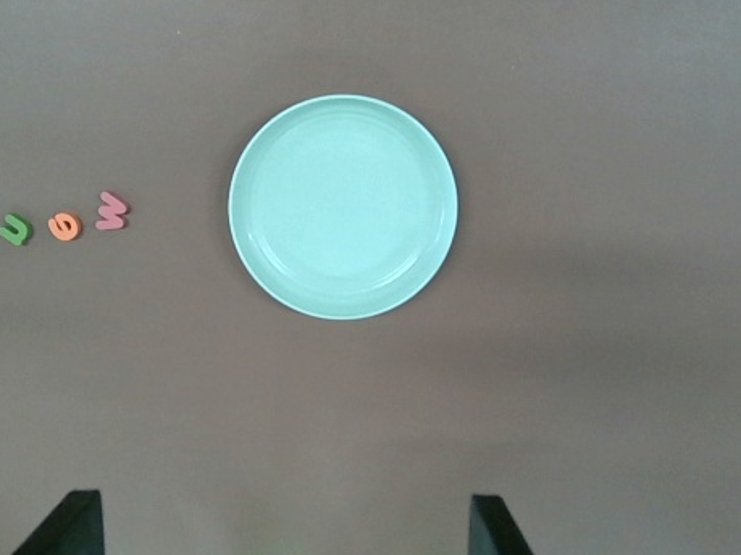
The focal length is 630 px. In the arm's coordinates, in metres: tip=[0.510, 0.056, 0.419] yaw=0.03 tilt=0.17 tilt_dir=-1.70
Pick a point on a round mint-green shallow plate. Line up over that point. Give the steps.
Round mint-green shallow plate: pixel (341, 191)
Spot straight below the gripper: (328, 217)
Error right in the picture ≈ 0.012 m
Error up in the picture ≈ 0.024 m
Picture right, in the arm's axes = (cos(yaw), sin(yaw)) = (cos(0.03), sin(0.03)) = (1.000, 0.030)
Picture up, in the arm's axes = (-sin(yaw), cos(yaw)) = (-0.030, 1.000)
Move = error right × picture right + error up × picture up = 0.012 × (1.000, 0.030) + 0.024 × (-0.030, 1.000) = (0.011, 0.024) m
New position = tip + move = (0.510, 0.056) + (0.011, 0.024) = (0.521, 0.080) m
Distance to move = √(0.011² + 0.024²) = 0.026 m
Lined up to begin with (within 0.02 m)? 0.026 ≥ 0.02, so no
